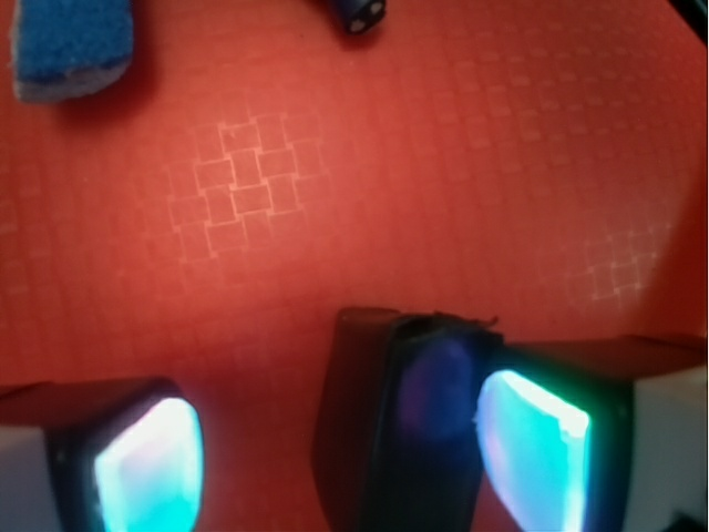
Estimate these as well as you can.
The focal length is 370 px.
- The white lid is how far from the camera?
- The camera can't see the white lid from here.
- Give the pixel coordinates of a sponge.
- [71, 44]
